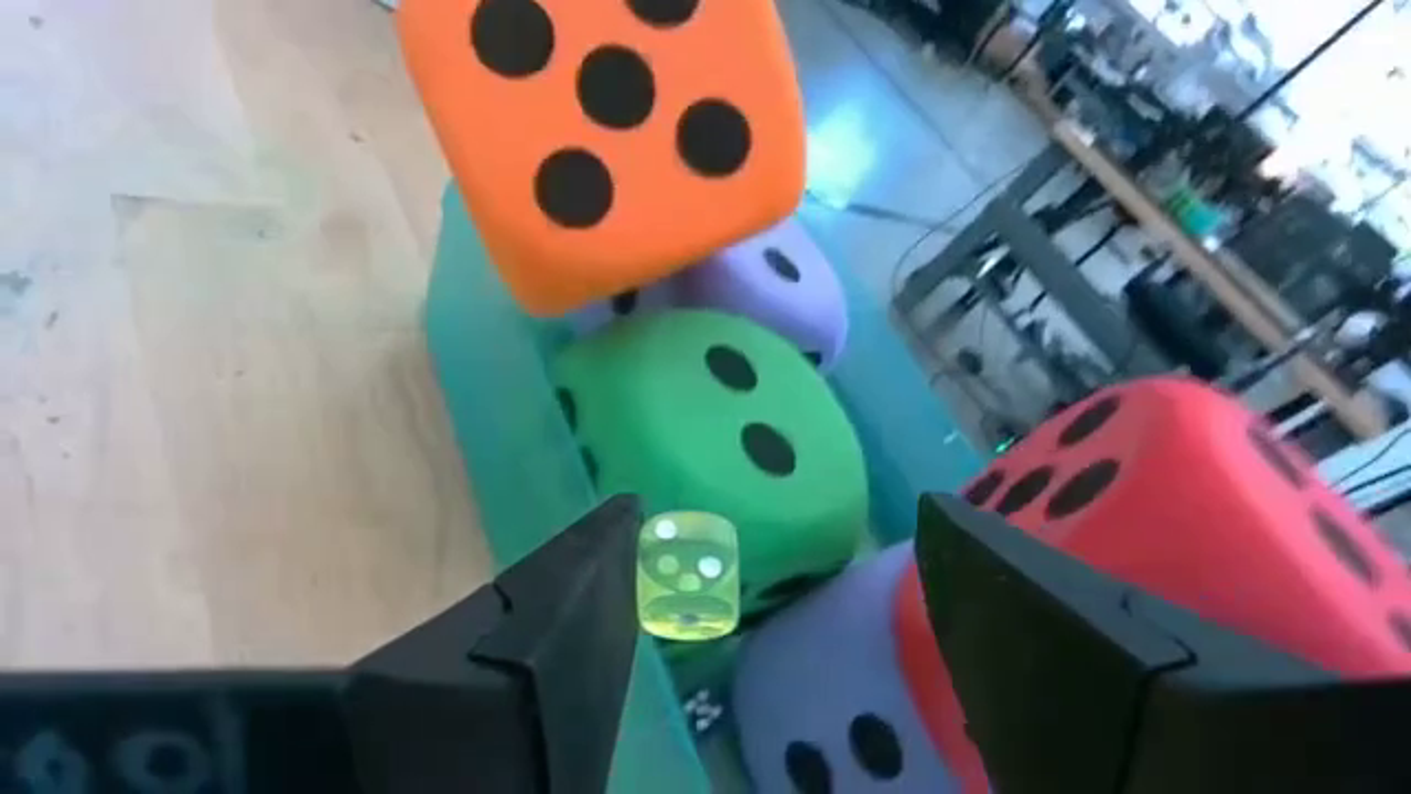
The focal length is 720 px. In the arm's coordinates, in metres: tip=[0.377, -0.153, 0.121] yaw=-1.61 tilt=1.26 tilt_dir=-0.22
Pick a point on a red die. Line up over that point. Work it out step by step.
Red die: at (1147, 554)
Going straight down, the gripper lands at: (506, 786)
Offset right in the picture ~ 0.063 m
Offset up in the picture ~ 0.004 m
Picture right, in the arm's axes = (cos(yaw), sin(yaw)) = (cos(-1.61), sin(-1.61)) = (-0.039, -0.999)
Picture up, in the arm's axes = (-sin(yaw), cos(yaw)) = (0.999, -0.039)
Move = offset right * picture right + offset up * picture up = 0.063 * (-0.039, -0.999) + 0.004 * (0.999, -0.039) = (0.002, -0.063) m
Target = tip + move = (0.377, -0.153) + (0.002, -0.063) = (0.379, -0.216) m
Distance to move = sqrt(0.002**2 + (-0.063)**2) = 0.063 m
Lined up before the move (within 0.02 m)? 0.063 >= 0.02, so no
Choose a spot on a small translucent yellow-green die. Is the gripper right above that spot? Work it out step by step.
Small translucent yellow-green die: at (688, 578)
Going straight down, the gripper lands at: (506, 786)
Offset right in the picture ~ -0.011 m, ignoring height (the point only appears right of the landing spot because of the viewpoint)
Offset up in the picture ~ -0.008 m, ignoring height (the point only appears above the landing spot because of the viewpoint)
Picture right, in the arm's axes = (cos(yaw), sin(yaw)) = (cos(-1.61), sin(-1.61)) = (-0.039, -0.999)
Picture up, in the arm's axes = (-sin(yaw), cos(yaw)) = (0.999, -0.039)
Move = offset right * picture right + offset up * picture up = -0.011 * (-0.039, -0.999) + (-0.008) * (0.999, -0.039) = (-0.008, 0.011) m
Target = tip + move = (0.377, -0.153) + (-0.008, 0.011) = (0.369, -0.142) m
Distance to move = sqrt((-0.008)**2 + 0.011**2) = 0.014 m
Lined up (within 0.02 m)? 0.014 < 0.02, so yes
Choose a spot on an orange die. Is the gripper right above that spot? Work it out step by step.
Orange die: at (620, 120)
Going straight down, the gripper lands at: (506, 786)
Offset right in the picture ~ -0.041 m, ignoring height (the point only appears right of the landing spot because of the viewpoint)
Offset up in the picture ~ 0.078 m
Picture right, in the arm's axes = (cos(yaw), sin(yaw)) = (cos(-1.61), sin(-1.61)) = (-0.039, -0.999)
Picture up, in the arm's axes = (-sin(yaw), cos(yaw)) = (0.999, -0.039)
Move = offset right * picture right + offset up * picture up = -0.041 * (-0.039, -0.999) + 0.078 * (0.999, -0.039) = (0.080, 0.038) m
Target = tip + move = (0.377, -0.153) + (0.080, 0.038) = (0.457, -0.115) m
Distance to move = sqrt(0.080**2 + 0.038**2) = 0.089 m
Lined up (within 0.02 m)? 0.089 >= 0.02, so no
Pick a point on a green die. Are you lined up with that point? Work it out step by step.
Green die: at (728, 451)
Going straight down, the gripper lands at: (506, 786)
Offset right in the picture ~ 0.015 m
Offset up in the picture ~ 0.055 m
Picture right, in the arm's axes = (cos(yaw), sin(yaw)) = (cos(-1.61), sin(-1.61)) = (-0.039, -0.999)
Picture up, in the arm's axes = (-sin(yaw), cos(yaw)) = (0.999, -0.039)
Move = offset right * picture right + offset up * picture up = 0.015 * (-0.039, -0.999) + 0.055 * (0.999, -0.039) = (0.054, -0.017) m
Target = tip + move = (0.377, -0.153) + (0.054, -0.017) = (0.431, -0.170) m
Distance to move = sqrt(0.054**2 + (-0.017)**2) = 0.057 m
Lined up (within 0.02 m)? 0.057 >= 0.02, so no
